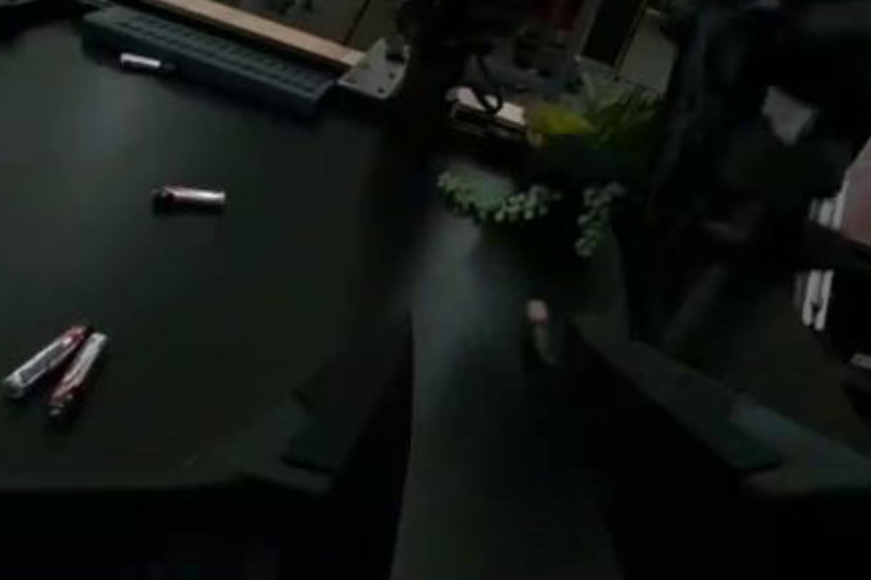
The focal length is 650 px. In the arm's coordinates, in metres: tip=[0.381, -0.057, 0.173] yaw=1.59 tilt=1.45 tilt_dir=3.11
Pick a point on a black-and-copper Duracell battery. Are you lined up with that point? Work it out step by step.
Black-and-copper Duracell battery: pixel (46, 361)
Where the gripper would land if lowered straight down: below the picture
Error right in the picture ≈ -0.128 m
Error up in the picture ≈ 0.128 m
Picture right, in the arm's axes = (cos(yaw), sin(yaw)) = (cos(1.59), sin(1.59)) = (-0.019, 1.000)
Picture up, in the arm's axes = (-sin(yaw), cos(yaw)) = (-1.000, -0.019)
Move = error right · picture right + error up · picture up = -0.128 · (-0.019, 1.000) + 0.128 · (-1.000, -0.019) = (-0.126, -0.130) m
Target = tip + move = (0.381, -0.057) + (-0.126, -0.130) = (0.255, -0.187) m
Length of the move = √((-0.126)² + (-0.130)²) = 0.181 m
Lined up (within 0.02 m)? 0.181 ≥ 0.02, so no
